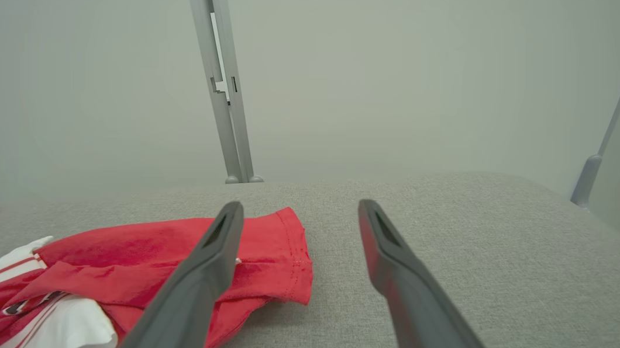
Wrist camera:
Measure how far the surface at (475, 82) and the surface at (395, 122) are from each other. Answer in cm. Round it.
=> 20cm.
Measure how far the surface at (16, 307) and the surface at (233, 63) are from each other. Answer in cm. Round it.
=> 60cm.
Measure how far the surface at (315, 97) and the surface at (585, 24) are from each other. Answer in cm. Round it.
=> 64cm.
What's the range from the camera to the surface at (16, 307), in cm? Round it.
=> 21cm.
Which one is more in the foreground, the surface at (105, 207) or the surface at (475, 82)?
=> The surface at (105, 207).
What's the range from the camera to the surface at (233, 63), in cm? Round it.
=> 68cm.
How far into the scene is the surface at (395, 122), counting from the camera, in cm? Round it.
=> 76cm.
Checking: how far is the surface at (585, 24) from my camera right now, in cm? Round it.
=> 68cm.
